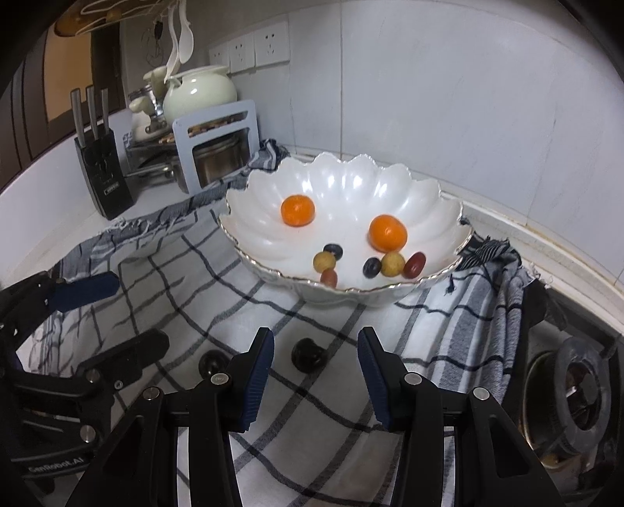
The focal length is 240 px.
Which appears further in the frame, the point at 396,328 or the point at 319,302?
the point at 319,302

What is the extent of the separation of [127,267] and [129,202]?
29.3 cm

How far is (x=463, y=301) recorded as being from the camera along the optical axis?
8.25 inches

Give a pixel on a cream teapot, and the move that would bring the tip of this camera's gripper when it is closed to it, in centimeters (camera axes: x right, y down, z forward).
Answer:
(201, 94), offset (-21.0, -35.5, 18.7)

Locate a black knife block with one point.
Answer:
(103, 172)

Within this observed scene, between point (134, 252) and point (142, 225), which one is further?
point (142, 225)

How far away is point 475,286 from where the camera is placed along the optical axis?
0.22m

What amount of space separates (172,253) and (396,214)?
0.33m

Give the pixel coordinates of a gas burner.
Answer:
(581,382)

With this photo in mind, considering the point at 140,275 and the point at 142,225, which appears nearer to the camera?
the point at 140,275

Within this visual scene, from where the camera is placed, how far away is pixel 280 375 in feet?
0.59

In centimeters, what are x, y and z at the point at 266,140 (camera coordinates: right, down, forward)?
(-9.7, -24.9, 41.4)

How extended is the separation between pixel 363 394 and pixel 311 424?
4.7 centimetres

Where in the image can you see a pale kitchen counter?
(69,233)

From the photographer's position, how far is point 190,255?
29.5 cm

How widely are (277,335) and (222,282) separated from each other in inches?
3.79

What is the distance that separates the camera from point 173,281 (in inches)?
10.24

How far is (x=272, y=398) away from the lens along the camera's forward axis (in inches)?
6.57

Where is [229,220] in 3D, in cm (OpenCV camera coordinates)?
(-9.1, -5.0, 23.8)

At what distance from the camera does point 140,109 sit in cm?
27.2

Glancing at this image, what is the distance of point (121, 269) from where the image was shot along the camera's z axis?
0.26m
